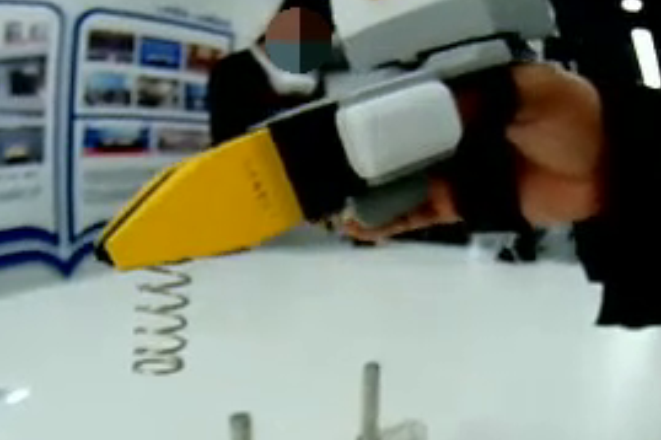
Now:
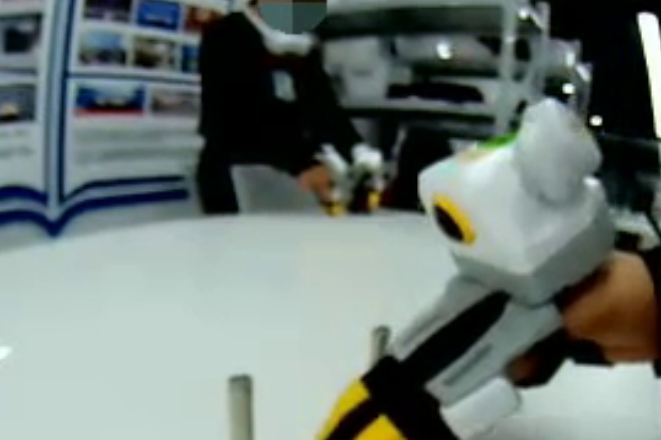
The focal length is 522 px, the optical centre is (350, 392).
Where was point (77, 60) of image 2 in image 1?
[82, 101]
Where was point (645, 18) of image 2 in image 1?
[638, 34]
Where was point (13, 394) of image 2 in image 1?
[32, 433]
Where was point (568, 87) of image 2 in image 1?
hidden
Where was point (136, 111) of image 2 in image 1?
[143, 151]
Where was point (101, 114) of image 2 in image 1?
[109, 154]
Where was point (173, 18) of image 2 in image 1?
[174, 57]
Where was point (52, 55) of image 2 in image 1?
[58, 96]
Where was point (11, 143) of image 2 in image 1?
[20, 185]
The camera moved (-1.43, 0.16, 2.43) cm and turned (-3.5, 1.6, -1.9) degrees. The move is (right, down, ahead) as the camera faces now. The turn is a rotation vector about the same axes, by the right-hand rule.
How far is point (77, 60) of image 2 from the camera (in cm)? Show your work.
In image 1: (82, 101)
Lens distortion: too large to triangulate
Estimated depth ≈ 168.0 cm
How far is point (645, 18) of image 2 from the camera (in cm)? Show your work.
In image 1: (638, 34)
Lens distortion: too large to triangulate
Estimated depth ≈ 319.5 cm
